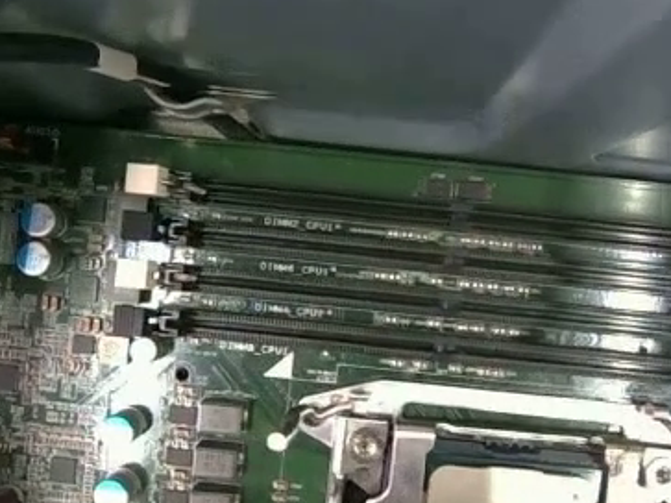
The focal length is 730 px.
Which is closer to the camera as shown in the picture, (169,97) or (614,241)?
(169,97)

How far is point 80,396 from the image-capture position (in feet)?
0.575

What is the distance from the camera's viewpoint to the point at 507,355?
0.568 feet

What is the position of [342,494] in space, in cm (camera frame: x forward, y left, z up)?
(17.0, -0.2, -5.7)

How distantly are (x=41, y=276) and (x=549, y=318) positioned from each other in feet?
0.393

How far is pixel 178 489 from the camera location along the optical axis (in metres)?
0.174

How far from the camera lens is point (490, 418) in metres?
0.172

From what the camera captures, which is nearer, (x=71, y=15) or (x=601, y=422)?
(x=71, y=15)

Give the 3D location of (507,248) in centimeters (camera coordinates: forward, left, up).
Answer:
(17.4, -4.1, 0.1)

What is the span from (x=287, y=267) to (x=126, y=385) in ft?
0.159

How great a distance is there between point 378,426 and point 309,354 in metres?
0.024

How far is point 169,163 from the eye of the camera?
176 mm

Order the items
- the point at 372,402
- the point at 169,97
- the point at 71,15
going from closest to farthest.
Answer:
1. the point at 71,15
2. the point at 169,97
3. the point at 372,402

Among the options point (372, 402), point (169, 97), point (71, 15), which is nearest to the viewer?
point (71, 15)

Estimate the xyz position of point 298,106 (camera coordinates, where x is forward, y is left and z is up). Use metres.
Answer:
(0.161, 0.008, 0.031)

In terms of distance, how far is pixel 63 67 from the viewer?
13.1cm

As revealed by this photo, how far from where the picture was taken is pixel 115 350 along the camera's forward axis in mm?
174

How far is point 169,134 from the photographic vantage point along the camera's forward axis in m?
0.177

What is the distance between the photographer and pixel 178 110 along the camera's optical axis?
0.158 m

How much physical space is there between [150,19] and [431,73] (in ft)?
0.153

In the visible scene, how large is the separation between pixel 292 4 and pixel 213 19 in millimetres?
16

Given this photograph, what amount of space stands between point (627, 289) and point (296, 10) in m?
0.110
